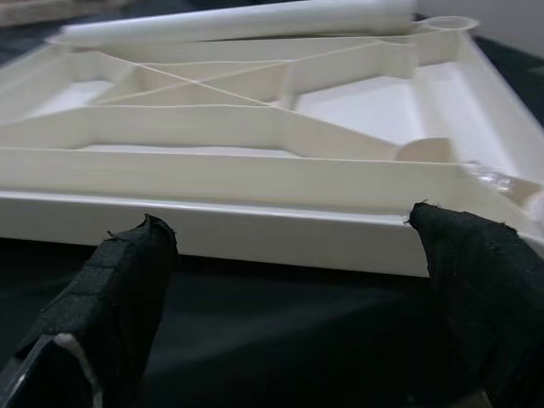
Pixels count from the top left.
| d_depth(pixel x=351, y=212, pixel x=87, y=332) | 10.0 centimetres. |
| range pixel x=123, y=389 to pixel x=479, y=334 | 6.9 centimetres. |
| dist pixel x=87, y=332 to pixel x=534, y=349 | 7.1 centimetres. |
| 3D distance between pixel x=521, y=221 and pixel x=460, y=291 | 7.3 centimetres. |
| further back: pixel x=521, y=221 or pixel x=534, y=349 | Pixel x=521, y=221. |
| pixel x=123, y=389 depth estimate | 7.1 centimetres. |
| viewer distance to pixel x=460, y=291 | 8.1 centimetres. |
